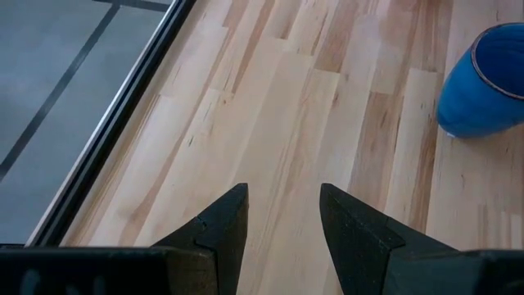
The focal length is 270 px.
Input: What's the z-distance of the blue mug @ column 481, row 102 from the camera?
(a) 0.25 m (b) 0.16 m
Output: (a)
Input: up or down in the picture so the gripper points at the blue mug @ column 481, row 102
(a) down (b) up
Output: (b)
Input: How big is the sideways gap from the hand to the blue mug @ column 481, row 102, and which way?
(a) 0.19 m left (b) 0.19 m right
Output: (b)
